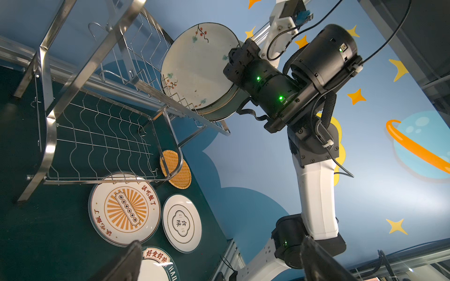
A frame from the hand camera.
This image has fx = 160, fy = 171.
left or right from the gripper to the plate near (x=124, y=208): Left
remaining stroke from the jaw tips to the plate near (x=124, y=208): 266 mm
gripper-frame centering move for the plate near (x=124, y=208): Left 262 mm, then down 225 mm
